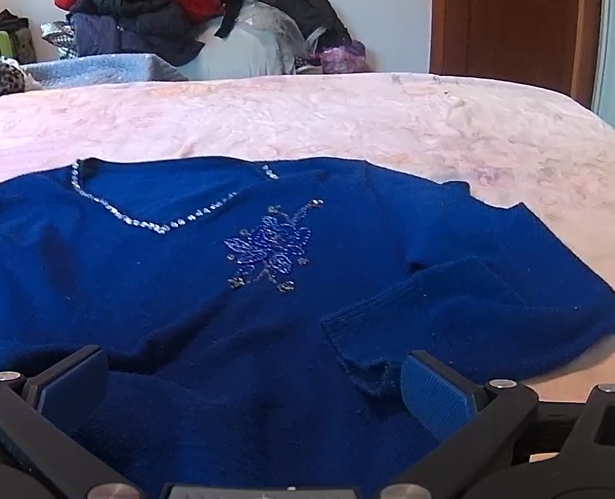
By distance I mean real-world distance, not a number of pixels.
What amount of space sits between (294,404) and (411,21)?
240.4 cm

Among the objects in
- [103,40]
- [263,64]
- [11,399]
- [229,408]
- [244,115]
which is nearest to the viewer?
[11,399]

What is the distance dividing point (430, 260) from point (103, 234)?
0.795 feet

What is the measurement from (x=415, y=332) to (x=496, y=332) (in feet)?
0.143

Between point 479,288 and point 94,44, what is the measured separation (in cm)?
179.0

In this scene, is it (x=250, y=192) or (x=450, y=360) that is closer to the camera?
(x=450, y=360)

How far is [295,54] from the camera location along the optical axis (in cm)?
201.9

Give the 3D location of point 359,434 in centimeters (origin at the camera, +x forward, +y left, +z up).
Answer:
(20.9, -2.4, -8.2)

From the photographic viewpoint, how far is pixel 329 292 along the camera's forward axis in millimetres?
299

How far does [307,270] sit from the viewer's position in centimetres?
32.0

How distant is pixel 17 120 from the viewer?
2.142ft

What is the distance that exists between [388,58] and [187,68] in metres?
1.037

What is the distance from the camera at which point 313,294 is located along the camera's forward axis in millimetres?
298

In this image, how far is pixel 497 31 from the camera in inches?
85.69

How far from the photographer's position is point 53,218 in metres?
0.383

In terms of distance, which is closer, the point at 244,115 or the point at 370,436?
the point at 370,436

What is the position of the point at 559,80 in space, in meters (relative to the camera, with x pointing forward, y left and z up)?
(2.257, -1.334, 0.866)

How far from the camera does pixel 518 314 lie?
0.247 metres

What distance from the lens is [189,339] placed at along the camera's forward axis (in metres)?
0.261

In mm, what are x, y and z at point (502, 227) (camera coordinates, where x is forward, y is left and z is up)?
(332, -138, 15)

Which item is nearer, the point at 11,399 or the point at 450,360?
the point at 11,399

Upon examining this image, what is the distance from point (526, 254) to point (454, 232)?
0.054 metres

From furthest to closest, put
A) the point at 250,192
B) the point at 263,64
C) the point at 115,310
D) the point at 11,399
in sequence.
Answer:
1. the point at 263,64
2. the point at 250,192
3. the point at 115,310
4. the point at 11,399
